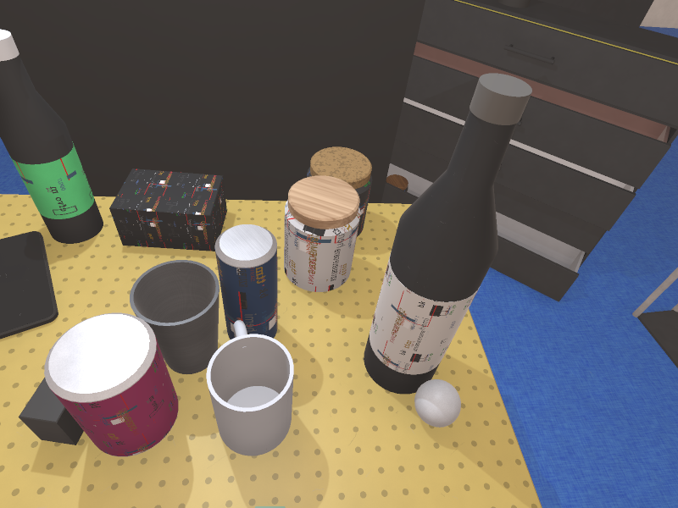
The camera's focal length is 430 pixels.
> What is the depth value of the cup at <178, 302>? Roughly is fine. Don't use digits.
Four hundred twenty-one millimetres
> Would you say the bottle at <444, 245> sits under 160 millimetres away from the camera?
Nope
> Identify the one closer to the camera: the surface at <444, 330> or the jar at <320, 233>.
The surface at <444, 330>
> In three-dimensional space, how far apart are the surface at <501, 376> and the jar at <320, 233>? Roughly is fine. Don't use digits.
Nine hundred nineteen millimetres
